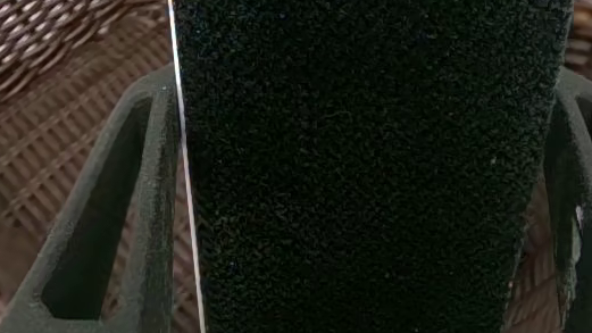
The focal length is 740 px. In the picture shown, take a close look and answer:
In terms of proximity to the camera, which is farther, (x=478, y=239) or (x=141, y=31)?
(x=141, y=31)

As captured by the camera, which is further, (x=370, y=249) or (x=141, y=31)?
(x=141, y=31)

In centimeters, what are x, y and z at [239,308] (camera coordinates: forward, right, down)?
(12.7, -1.0, 2.4)

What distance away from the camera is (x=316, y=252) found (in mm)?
120

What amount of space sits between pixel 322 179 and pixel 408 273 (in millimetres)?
23

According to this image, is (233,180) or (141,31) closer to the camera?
(233,180)

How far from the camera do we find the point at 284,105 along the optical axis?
0.105m

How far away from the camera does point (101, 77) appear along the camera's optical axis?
0.346 meters

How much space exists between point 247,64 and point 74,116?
0.250m

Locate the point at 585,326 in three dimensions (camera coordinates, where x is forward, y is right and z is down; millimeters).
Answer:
(98, 38, 21)

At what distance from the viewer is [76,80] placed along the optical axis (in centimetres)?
34.6

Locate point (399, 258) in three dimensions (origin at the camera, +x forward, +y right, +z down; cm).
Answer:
(12.0, 1.7, 1.5)

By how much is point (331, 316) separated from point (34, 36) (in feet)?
0.865

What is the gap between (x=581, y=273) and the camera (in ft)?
0.326

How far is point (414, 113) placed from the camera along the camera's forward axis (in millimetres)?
105

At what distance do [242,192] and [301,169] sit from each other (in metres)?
0.010

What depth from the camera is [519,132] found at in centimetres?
10.7

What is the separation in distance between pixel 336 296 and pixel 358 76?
41 millimetres

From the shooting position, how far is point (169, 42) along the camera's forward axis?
0.358 metres

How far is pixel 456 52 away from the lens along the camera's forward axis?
100 millimetres
